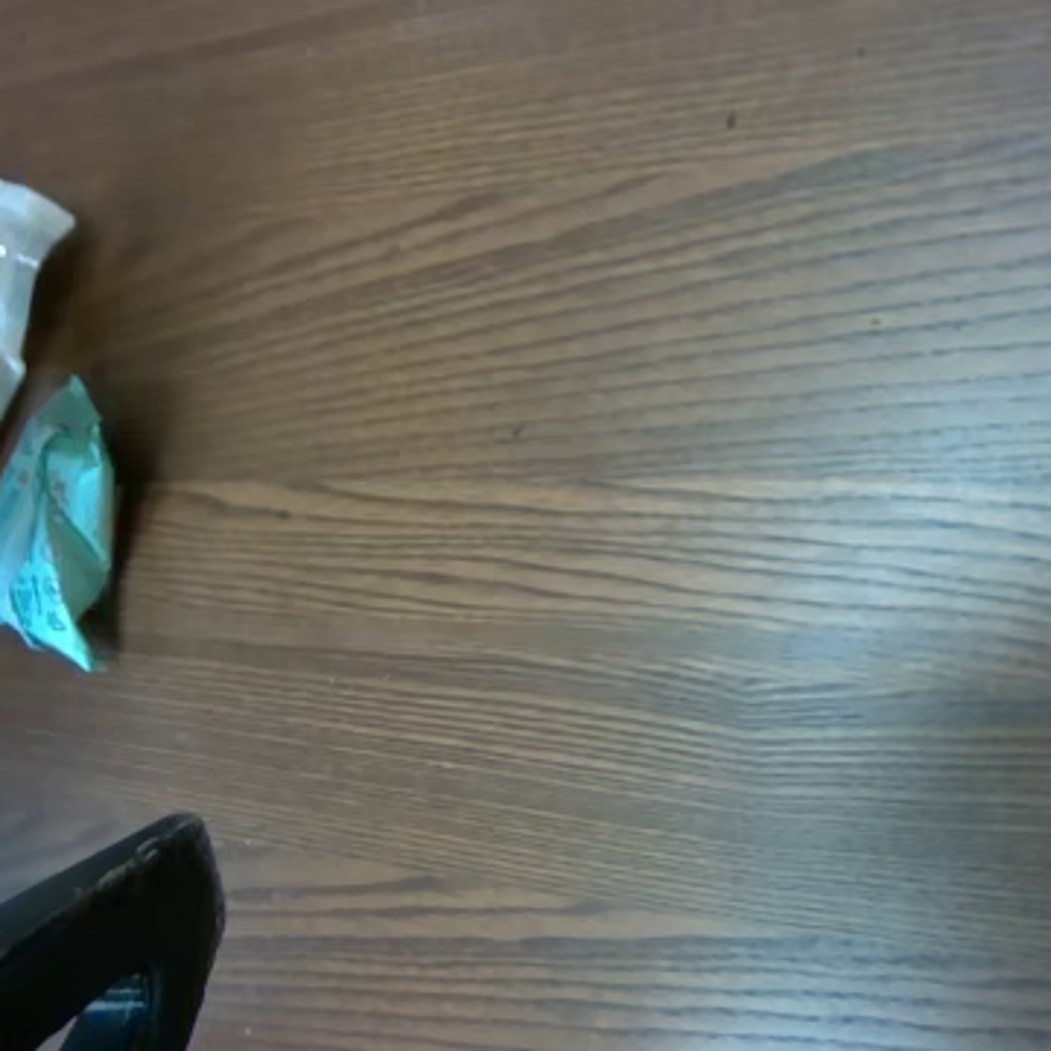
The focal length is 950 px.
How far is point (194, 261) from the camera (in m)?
0.45
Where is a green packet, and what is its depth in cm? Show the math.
Location: (33, 579)
Endpoints: (23, 633), (96, 415)
Size in pixels = √((96 - 23)² + (633 - 415)²) = 230 px
True size ≈ 10.4 cm
Depth = focal length × true size / size in pixels = 950 × 10.4 / 230 = 43.0 cm
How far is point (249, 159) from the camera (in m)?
0.44
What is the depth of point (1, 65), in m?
0.50
